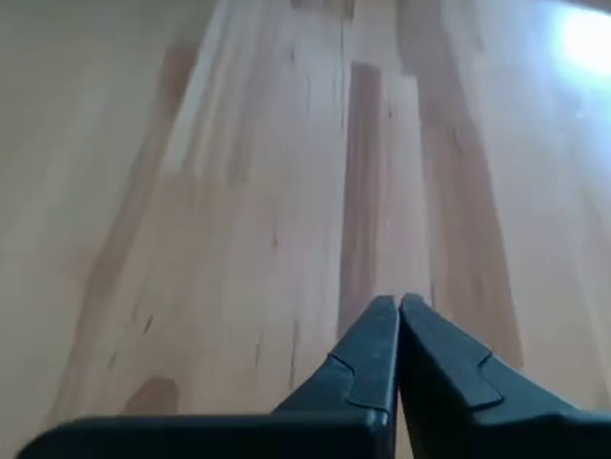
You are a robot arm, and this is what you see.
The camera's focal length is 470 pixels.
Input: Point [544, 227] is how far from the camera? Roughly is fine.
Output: approximately 25 centimetres
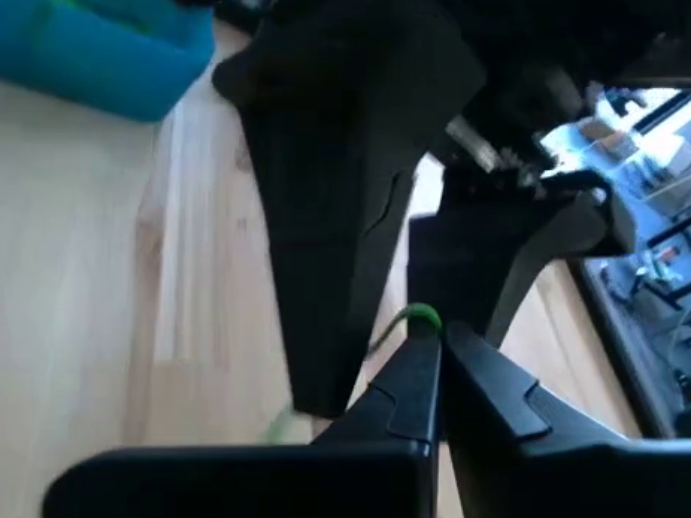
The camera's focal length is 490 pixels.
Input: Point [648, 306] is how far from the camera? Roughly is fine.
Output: approximately 314 centimetres
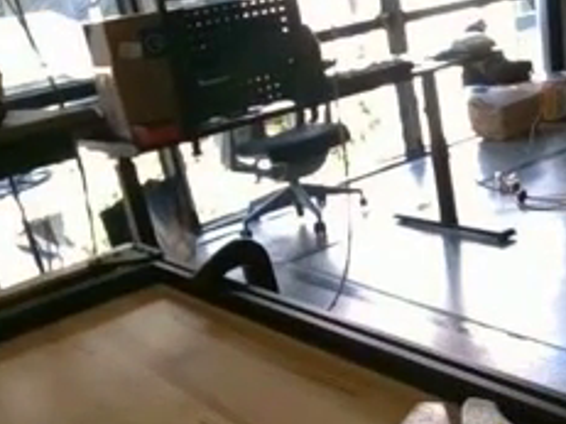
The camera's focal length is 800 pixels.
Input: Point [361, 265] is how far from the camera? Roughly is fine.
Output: approximately 336 centimetres
